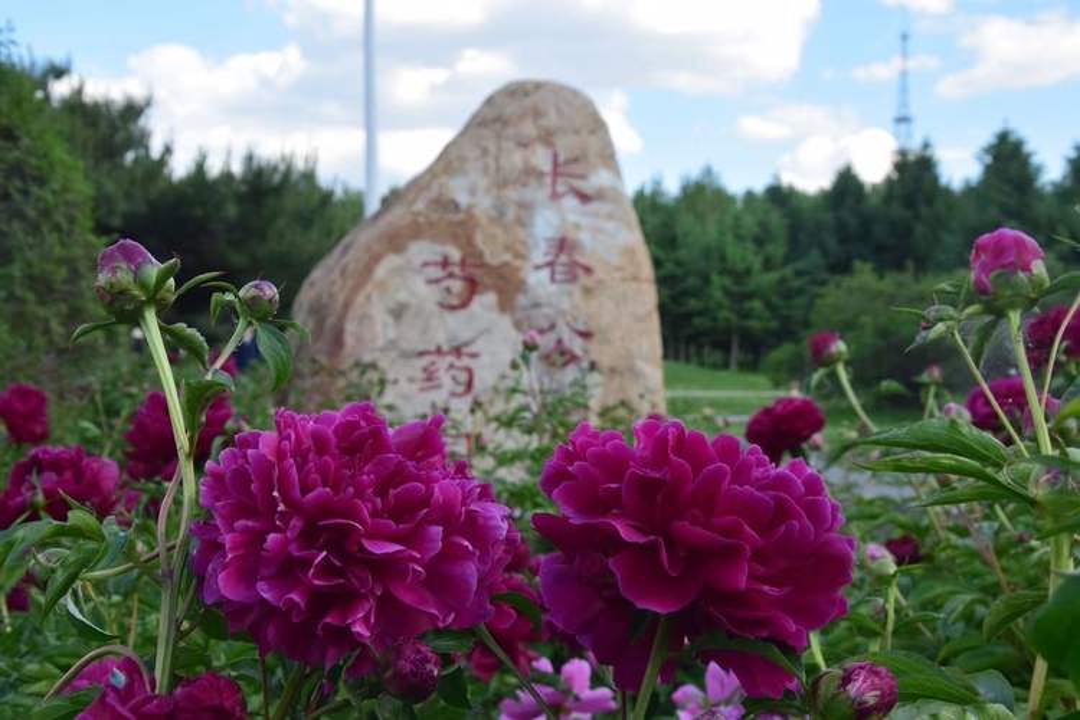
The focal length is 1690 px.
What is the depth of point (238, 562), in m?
0.70
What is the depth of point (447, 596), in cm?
70.8
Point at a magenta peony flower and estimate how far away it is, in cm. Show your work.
Location: (347, 536)
Edges: (192, 533), (517, 539)
Apparent size = √((517 − 192)² + (539 − 533)²) = 325 px
Actual size ≈ 13.6 cm
Distance = focal length × actual size / apparent size = 1690 × 13.6 / 325 = 70.7 cm
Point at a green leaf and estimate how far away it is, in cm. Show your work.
Location: (942, 441)
Edges: (848, 444), (1007, 450)
Apparent size = √((1007 − 848)² + (450 − 444)²) = 159 px
Actual size ≈ 7.0 cm
Distance = focal length × actual size / apparent size = 1690 × 7.0 / 159 = 74.4 cm
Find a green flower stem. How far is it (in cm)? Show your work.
Location: (1028, 383)
Edges: (1010, 310), (1047, 454)
Apparent size = √((1047 − 1010)² + (454 − 310)²) = 149 px
Actual size ≈ 6.9 cm
Distance = focal length × actual size / apparent size = 1690 × 6.9 / 149 = 78.3 cm
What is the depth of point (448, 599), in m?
0.71
